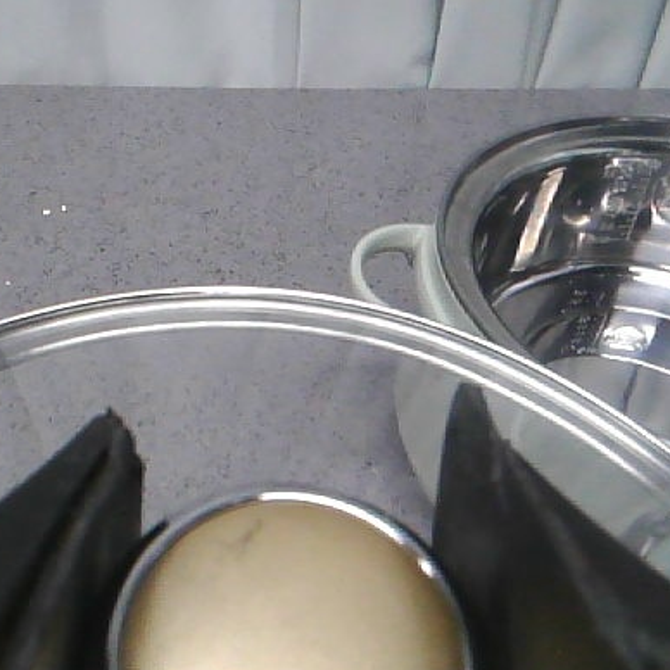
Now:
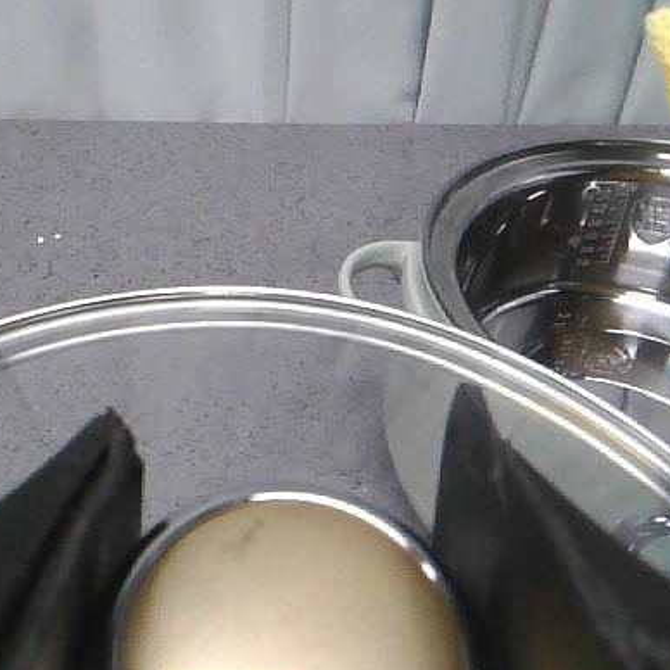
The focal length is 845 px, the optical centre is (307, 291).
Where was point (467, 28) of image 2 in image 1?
out of view
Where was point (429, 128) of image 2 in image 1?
[443, 93]
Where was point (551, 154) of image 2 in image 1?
[571, 131]
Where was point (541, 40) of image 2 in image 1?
[561, 1]
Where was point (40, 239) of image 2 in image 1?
[46, 211]
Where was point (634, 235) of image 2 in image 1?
[656, 213]
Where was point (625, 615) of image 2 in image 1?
on the gripper
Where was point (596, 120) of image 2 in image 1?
[618, 82]
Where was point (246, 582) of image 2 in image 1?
moved
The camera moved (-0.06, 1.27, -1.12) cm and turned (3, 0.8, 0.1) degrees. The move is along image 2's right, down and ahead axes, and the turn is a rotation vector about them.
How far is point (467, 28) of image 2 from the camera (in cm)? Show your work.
In image 1: out of view, so can't triangulate
Depth by eye ≈ 70.2 cm
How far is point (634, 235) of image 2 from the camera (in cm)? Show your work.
In image 1: (656, 213)
Lens distortion: small
Without the rotation = (656, 213) rotated by (-3, -0.8, -0.1) degrees = (641, 257)
Shift in y = 257 − 235 = 22 px
Pixels from centre = 257 − 291 = -34 px
Depth = (focal length × move down − pixels from centre × move ahead) / shift = (845 × 1.27 − (-34) × (-1.12)) / 22 = (1073.15 − 38.08) / 22 = 1035.07 / 22 = 47.0 cm
